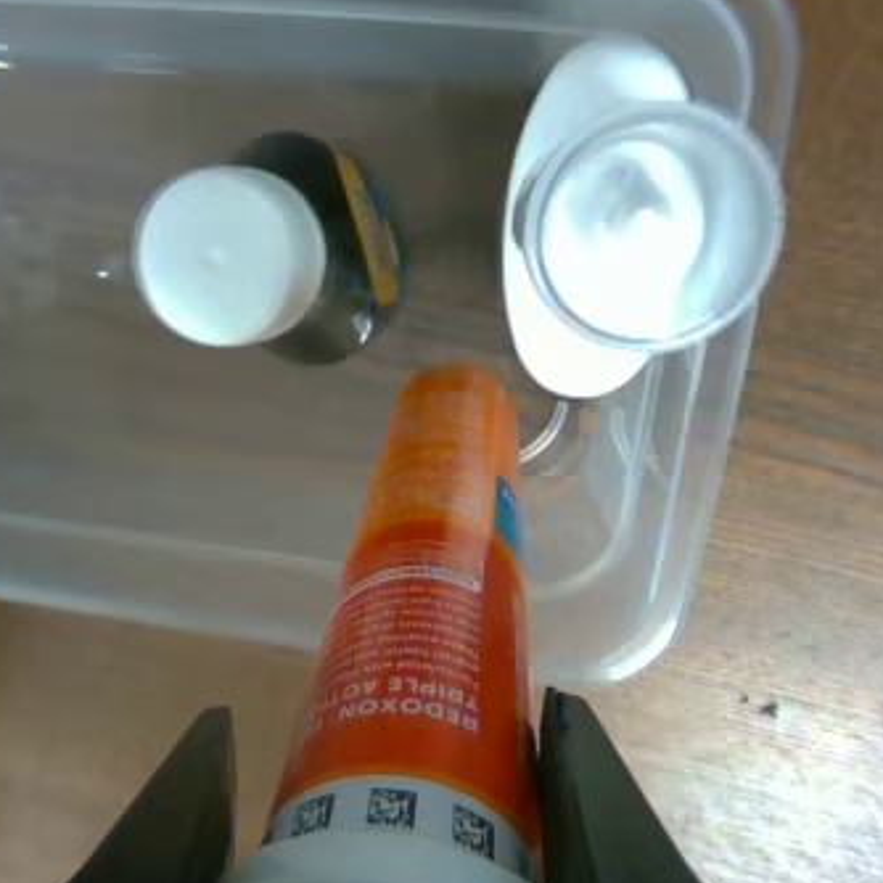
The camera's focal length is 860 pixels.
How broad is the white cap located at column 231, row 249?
The real-world width of the white cap located at column 231, row 249 is close to 3.2cm.
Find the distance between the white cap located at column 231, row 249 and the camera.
Along the camera's viewing axis, the white cap located at column 231, row 249 is 14.3cm out.
